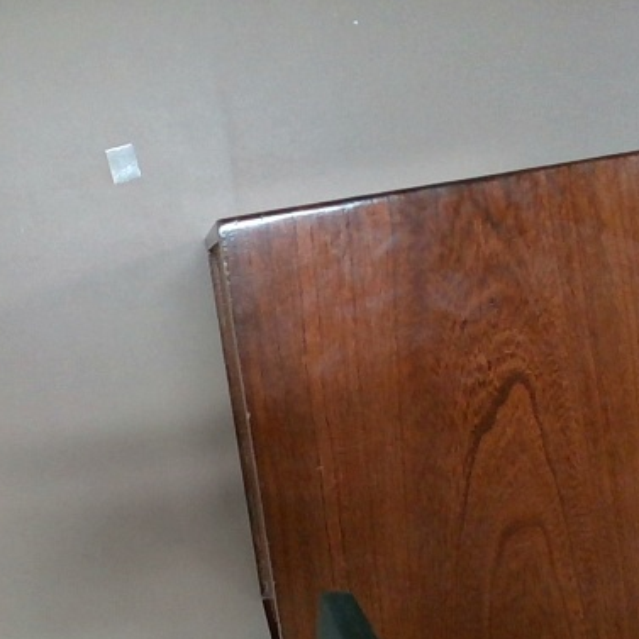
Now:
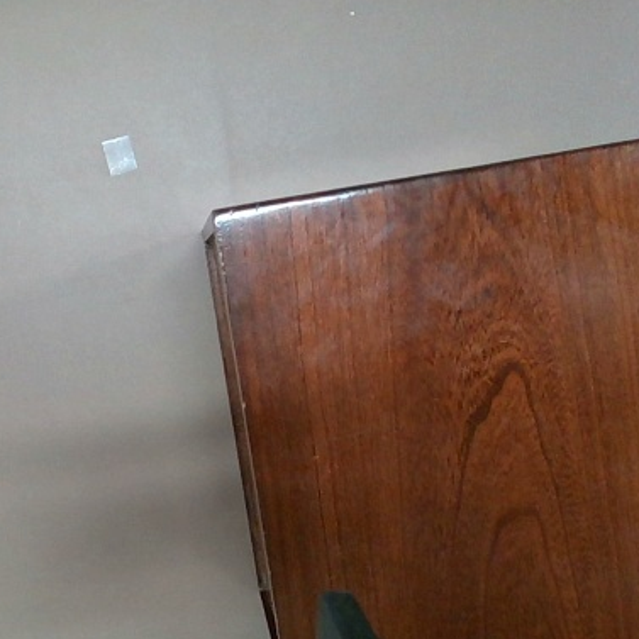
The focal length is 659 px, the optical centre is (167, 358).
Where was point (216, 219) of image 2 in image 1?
[220, 229]
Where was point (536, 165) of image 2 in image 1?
[541, 175]
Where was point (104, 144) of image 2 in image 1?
[107, 152]
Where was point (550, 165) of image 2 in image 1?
[554, 175]
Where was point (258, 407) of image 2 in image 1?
[262, 417]
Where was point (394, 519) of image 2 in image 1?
[398, 529]
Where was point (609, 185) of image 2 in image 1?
[614, 196]
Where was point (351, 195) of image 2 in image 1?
[356, 205]
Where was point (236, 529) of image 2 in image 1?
[238, 538]
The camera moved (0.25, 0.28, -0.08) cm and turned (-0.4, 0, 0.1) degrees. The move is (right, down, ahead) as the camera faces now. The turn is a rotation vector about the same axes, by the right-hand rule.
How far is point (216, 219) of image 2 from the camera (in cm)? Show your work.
Same point in image 1: (220, 229)
Lens distortion: small
With the camera's turn undone = (220, 229) rotated by (0.4, 0, -0.1) degrees = (220, 224)
Shift in y = 224 - 219 = 5 px, too small to triangulate
Estimated depth ≈ 37.1 cm
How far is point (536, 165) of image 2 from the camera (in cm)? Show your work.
Same point in image 1: (541, 175)
Lens distortion: small
With the camera's turn undone = (541, 175) rotated by (0.4, 0, -0.1) degrees = (541, 169)
Shift in x = 541 - 536 = 5 px, too small to triangulate
Estimated depth ≈ 36.1 cm
